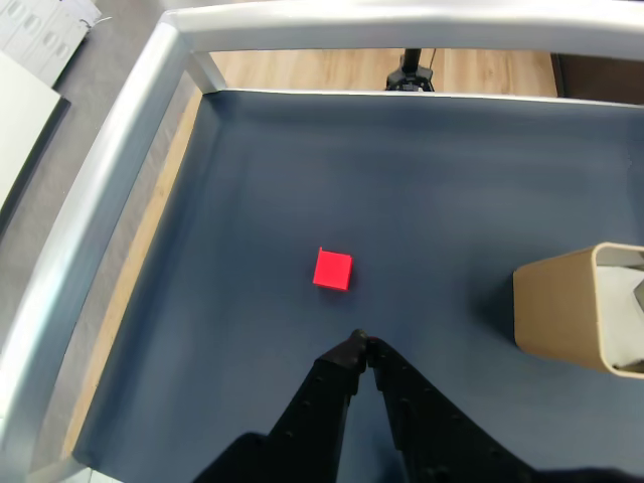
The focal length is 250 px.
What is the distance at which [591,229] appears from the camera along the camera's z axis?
0.562ft

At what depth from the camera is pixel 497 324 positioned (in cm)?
16.5

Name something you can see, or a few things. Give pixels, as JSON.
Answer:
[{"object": "red cube", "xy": [333, 269]}, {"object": "tan box", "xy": [579, 306]}]

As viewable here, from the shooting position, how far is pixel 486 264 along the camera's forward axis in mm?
175

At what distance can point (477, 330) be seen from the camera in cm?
16.6

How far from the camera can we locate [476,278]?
17.4 cm
